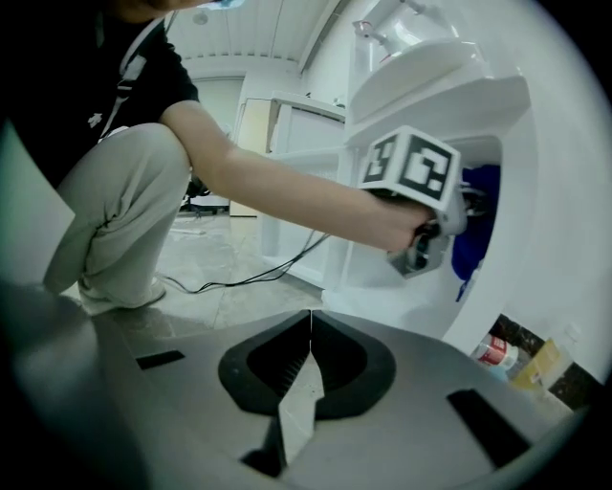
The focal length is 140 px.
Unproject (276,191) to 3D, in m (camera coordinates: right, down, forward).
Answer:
(-0.036, -0.057, 0.163)

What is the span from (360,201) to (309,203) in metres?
0.057

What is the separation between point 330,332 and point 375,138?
0.286 m

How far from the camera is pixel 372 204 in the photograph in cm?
15.2

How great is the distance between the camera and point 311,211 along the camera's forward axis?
0.537 feet

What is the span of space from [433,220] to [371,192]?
0.091 metres

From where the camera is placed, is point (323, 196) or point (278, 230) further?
point (278, 230)

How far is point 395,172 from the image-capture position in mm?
120

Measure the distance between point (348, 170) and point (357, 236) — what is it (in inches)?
7.31

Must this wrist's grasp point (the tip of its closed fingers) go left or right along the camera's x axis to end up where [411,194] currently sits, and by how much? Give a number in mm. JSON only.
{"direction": "right", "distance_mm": 110}

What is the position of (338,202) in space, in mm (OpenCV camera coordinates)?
(34, -43, 156)

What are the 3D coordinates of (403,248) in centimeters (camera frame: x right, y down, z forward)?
(12.5, 1.0, 16.8)

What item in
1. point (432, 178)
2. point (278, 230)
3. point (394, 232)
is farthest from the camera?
point (278, 230)

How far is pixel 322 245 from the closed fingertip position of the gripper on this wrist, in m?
0.285

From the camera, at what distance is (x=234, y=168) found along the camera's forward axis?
0.164m

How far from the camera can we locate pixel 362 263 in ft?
1.076

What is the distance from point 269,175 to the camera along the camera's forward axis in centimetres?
16.2

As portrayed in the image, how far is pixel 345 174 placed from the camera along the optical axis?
0.287m

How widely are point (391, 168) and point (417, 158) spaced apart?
0.031 meters

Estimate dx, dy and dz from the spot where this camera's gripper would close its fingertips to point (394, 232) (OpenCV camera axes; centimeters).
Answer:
(11.2, -6.4, 5.2)

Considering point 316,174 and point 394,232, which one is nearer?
point 394,232

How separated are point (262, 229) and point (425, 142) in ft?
1.462

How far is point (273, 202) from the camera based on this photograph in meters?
0.168

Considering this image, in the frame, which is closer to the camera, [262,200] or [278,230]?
[262,200]

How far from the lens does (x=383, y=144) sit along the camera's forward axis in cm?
14.2

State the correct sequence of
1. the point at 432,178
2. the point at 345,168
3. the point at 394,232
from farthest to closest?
the point at 345,168, the point at 394,232, the point at 432,178
